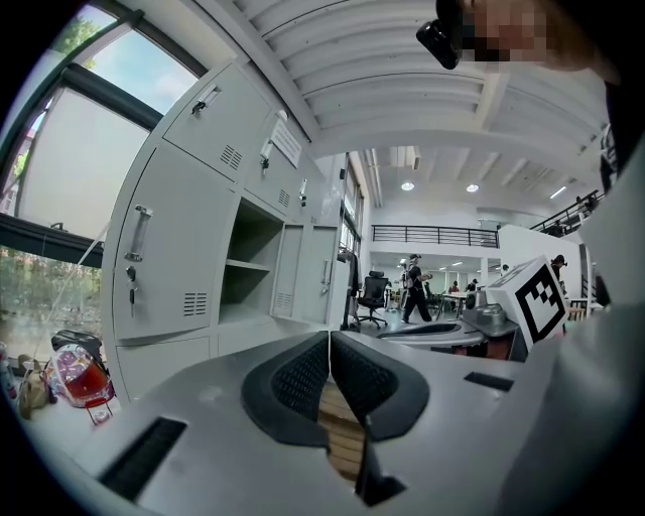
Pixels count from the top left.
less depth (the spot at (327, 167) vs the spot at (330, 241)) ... the spot at (330, 241)
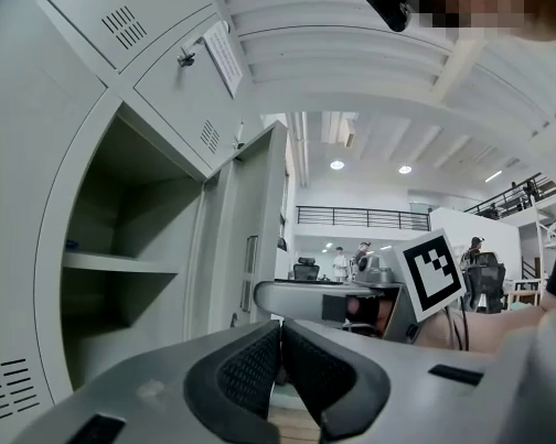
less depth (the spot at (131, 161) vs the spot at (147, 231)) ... the spot at (131, 161)
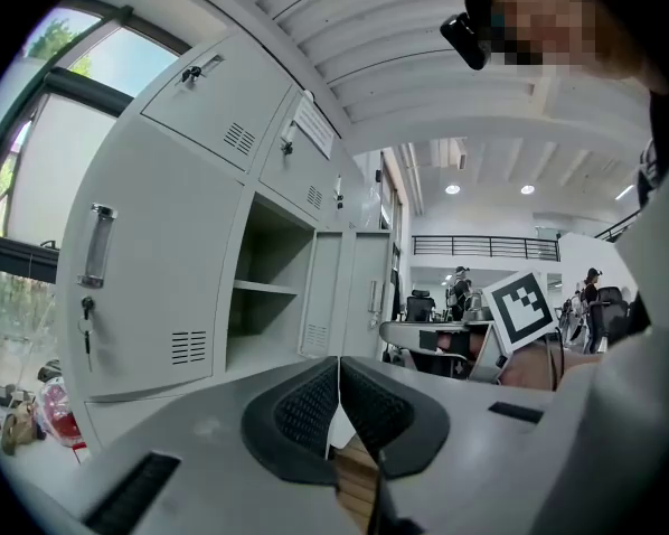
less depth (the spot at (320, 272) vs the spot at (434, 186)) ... the spot at (320, 272)
